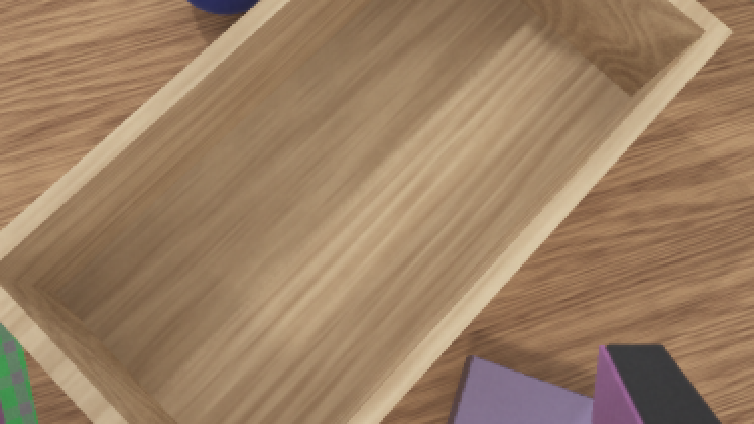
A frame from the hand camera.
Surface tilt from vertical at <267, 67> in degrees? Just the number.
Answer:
0
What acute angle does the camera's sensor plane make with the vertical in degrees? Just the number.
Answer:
78
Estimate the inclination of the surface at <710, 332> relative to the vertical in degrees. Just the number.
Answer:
90
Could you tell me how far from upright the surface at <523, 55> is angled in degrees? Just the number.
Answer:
90
